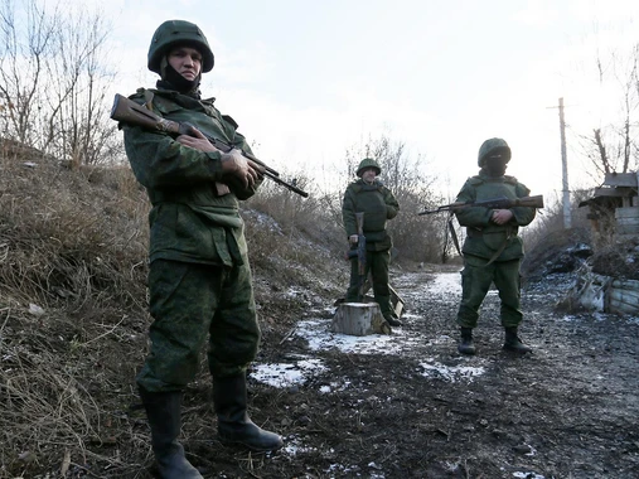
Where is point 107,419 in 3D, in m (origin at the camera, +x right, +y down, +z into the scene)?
(-1.20, 1.02, 2.71)

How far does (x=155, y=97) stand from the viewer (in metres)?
2.43

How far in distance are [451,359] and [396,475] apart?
7.47ft

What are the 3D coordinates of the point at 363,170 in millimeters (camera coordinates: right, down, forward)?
(618, -960, 6658)

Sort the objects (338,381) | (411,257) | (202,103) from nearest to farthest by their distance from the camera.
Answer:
(202,103), (338,381), (411,257)

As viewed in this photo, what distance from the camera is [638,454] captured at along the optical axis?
7.84ft

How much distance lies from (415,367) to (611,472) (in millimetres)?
1873

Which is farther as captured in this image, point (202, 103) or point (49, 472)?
point (202, 103)

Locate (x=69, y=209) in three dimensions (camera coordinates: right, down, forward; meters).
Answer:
(-2.36, -0.28, 4.51)

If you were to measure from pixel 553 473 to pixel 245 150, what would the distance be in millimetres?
2235

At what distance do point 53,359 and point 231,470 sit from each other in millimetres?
1529

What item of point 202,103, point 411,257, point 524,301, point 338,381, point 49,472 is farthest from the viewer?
point 411,257

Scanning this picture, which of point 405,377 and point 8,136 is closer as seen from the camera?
point 405,377

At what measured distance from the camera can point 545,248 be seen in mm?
14675

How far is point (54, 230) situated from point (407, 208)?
21419 mm

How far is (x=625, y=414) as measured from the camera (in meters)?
2.93

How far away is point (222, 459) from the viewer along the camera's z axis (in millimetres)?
2359

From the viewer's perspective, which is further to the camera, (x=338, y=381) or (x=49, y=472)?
(x=338, y=381)

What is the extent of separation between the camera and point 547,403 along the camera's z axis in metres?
3.13

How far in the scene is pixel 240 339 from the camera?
2443 millimetres

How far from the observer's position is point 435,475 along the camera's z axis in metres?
2.21

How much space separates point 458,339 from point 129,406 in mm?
3630

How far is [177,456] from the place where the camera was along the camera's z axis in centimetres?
211
